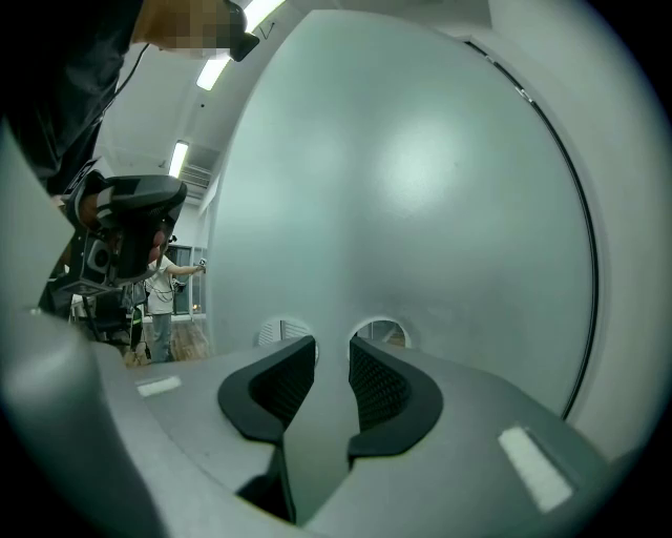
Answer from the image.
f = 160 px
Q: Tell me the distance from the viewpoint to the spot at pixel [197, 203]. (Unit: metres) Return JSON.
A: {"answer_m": 2.93}
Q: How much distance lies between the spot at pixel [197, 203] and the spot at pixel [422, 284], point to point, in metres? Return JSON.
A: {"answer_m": 4.61}
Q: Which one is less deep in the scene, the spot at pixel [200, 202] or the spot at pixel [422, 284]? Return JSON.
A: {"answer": "spot at pixel [422, 284]"}
